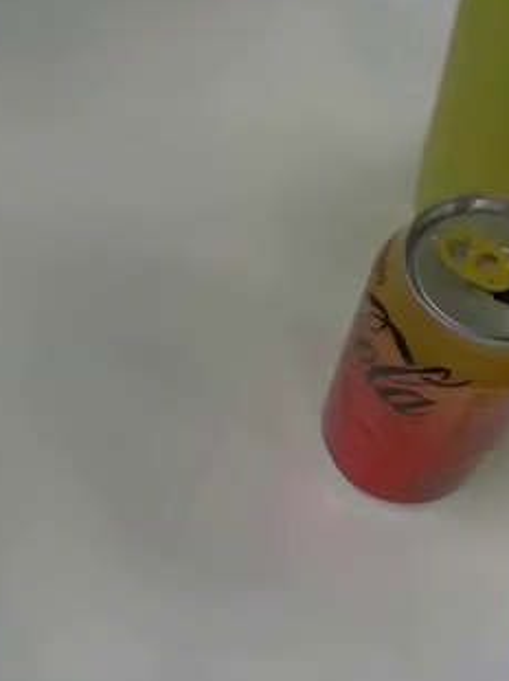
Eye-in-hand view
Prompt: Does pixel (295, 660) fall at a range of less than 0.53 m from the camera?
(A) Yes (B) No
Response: A

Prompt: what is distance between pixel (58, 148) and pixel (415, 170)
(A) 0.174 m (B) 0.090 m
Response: A

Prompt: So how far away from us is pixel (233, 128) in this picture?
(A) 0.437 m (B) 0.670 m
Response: A

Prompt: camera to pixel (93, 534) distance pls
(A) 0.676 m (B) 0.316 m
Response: B

